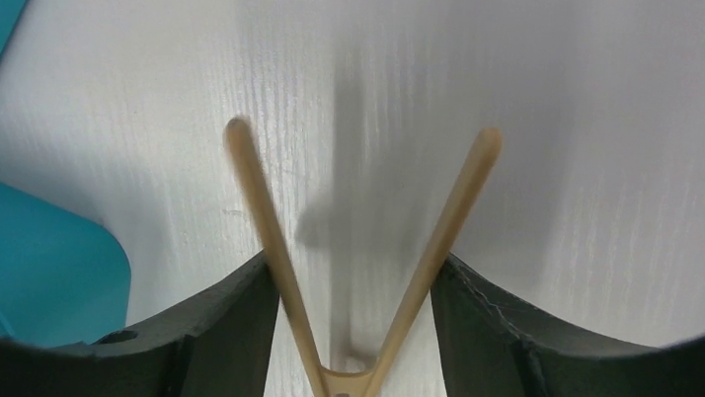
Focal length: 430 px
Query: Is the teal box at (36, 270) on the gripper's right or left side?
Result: left
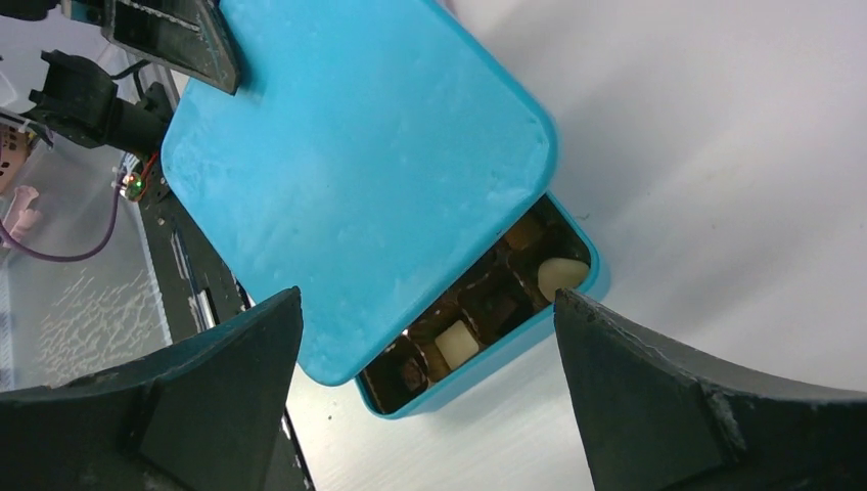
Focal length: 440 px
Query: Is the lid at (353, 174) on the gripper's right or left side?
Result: left
